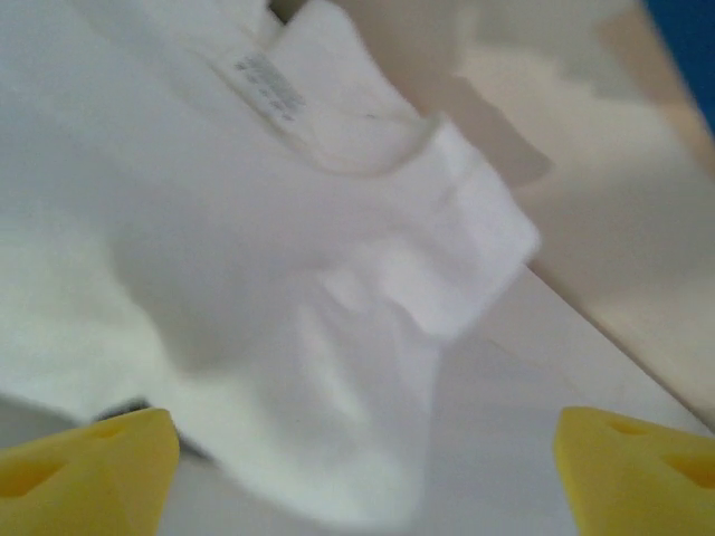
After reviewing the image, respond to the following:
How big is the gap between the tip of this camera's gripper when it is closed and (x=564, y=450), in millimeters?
42

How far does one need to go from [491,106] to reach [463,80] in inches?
0.74

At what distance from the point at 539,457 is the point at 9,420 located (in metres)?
0.274

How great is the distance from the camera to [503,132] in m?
0.214

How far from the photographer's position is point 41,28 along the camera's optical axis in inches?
5.51

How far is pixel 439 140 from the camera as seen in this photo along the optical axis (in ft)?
0.578

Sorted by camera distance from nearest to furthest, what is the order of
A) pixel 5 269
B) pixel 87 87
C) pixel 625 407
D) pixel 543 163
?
pixel 5 269 < pixel 87 87 < pixel 543 163 < pixel 625 407

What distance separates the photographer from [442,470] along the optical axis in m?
0.220

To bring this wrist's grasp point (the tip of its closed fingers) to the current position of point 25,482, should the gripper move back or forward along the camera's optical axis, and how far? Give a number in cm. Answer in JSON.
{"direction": "back", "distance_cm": 2.0}

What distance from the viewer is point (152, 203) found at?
5.87 inches

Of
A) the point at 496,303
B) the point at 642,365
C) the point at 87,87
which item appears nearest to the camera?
the point at 87,87

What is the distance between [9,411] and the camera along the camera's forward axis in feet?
0.392

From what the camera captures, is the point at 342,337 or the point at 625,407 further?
the point at 625,407

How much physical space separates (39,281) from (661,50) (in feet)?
0.741

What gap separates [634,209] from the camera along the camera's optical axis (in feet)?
0.777

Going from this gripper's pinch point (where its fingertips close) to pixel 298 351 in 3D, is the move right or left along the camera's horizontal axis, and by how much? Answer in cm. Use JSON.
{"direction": "left", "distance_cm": 2.2}

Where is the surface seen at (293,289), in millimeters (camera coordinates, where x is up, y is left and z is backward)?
(-8, 23, -155)

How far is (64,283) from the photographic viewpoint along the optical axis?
13.2 cm

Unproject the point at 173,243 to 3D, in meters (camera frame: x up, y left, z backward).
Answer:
(0.008, 0.063, -0.150)

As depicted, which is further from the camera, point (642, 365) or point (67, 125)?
point (642, 365)

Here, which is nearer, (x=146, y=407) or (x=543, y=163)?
(x=146, y=407)

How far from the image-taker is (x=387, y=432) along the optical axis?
0.156m

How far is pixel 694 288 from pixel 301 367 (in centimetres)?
27.7

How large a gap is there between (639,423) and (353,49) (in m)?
0.175

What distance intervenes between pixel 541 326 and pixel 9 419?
29.0 centimetres

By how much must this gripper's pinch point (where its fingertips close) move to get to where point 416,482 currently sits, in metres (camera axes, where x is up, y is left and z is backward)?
(-0.044, -0.020, -0.067)

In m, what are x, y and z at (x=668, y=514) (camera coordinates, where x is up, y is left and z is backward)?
(-0.035, -0.044, -0.062)
